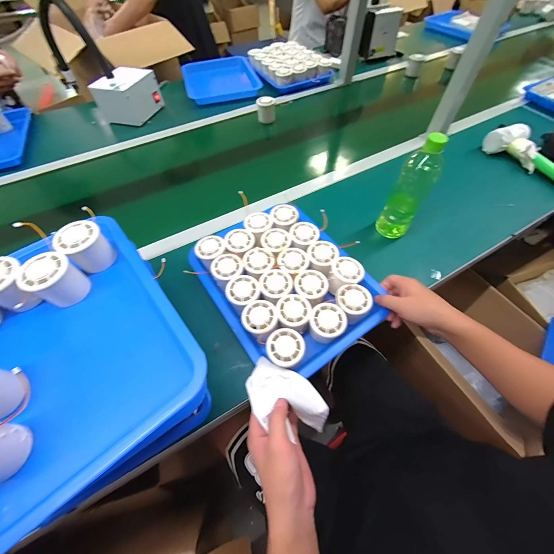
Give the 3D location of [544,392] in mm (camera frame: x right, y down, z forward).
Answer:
(348, 150, 338)

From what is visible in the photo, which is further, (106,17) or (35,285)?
(106,17)

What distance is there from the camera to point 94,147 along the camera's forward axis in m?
0.862

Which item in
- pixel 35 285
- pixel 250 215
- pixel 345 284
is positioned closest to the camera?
pixel 35 285

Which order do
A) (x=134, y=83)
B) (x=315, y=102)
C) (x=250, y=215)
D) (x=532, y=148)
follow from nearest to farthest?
(x=250, y=215), (x=532, y=148), (x=134, y=83), (x=315, y=102)

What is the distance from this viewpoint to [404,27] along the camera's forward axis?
164.8 centimetres

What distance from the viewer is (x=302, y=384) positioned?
0.380 m

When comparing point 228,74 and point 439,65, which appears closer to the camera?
point 228,74

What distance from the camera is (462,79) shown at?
2.138 feet

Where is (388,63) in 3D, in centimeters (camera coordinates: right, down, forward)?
(48.0, -92.0, 111.9)

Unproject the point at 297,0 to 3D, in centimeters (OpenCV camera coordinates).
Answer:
(10.4, -137.7, 129.2)

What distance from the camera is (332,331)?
0.408 m

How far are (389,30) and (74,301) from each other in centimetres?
135.1

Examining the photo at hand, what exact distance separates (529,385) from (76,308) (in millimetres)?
650

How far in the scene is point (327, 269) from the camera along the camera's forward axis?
0.469 meters

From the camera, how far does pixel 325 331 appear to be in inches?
16.08

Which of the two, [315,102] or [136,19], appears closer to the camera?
[315,102]

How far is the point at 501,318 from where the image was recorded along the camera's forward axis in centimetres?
85.9

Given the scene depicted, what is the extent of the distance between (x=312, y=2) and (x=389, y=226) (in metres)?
1.357

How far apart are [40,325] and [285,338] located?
13.42 inches

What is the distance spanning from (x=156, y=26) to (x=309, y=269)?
4.294 ft

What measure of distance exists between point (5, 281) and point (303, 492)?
439 mm

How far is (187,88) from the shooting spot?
3.019ft
